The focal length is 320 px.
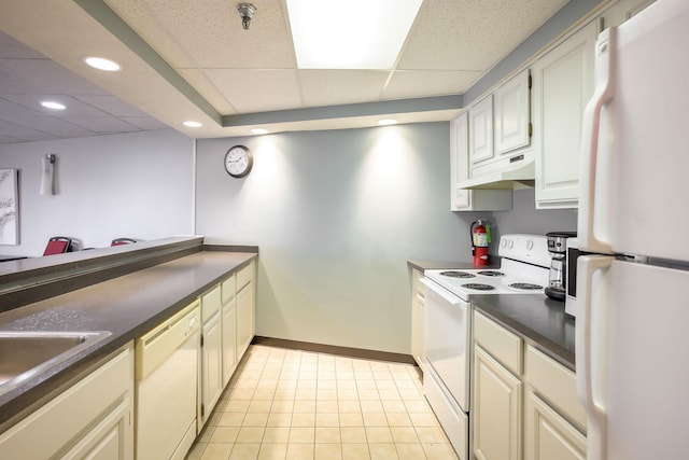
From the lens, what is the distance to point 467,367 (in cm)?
163

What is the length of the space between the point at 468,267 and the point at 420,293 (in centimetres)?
43

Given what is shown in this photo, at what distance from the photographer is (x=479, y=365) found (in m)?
1.55

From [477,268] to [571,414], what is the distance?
1.57m

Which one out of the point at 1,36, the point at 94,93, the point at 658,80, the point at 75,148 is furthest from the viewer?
the point at 75,148

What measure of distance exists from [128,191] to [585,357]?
175 inches

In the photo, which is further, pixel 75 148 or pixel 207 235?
pixel 75 148

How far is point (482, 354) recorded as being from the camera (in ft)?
4.97

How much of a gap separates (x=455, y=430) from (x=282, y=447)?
0.96 m

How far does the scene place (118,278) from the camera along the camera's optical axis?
6.34 ft

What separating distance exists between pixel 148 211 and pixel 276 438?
2982 millimetres

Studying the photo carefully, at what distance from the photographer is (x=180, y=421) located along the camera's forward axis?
5.04 feet

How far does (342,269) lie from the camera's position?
121 inches

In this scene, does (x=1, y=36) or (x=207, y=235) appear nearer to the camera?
(x=1, y=36)

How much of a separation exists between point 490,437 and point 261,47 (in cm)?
228

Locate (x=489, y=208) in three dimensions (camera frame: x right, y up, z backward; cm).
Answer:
(112, 17, -249)

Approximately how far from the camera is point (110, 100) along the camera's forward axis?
2.84 m

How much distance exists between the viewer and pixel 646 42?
0.57m

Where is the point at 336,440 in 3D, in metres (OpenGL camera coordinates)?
(-0.05, -1.23, -1.89)

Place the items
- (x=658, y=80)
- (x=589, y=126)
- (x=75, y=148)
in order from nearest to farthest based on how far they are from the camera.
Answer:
1. (x=658, y=80)
2. (x=589, y=126)
3. (x=75, y=148)

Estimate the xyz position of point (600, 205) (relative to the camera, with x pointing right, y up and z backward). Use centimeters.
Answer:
(53, 5, -67)

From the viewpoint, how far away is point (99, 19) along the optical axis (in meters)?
1.38

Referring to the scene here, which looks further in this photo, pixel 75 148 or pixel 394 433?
pixel 75 148
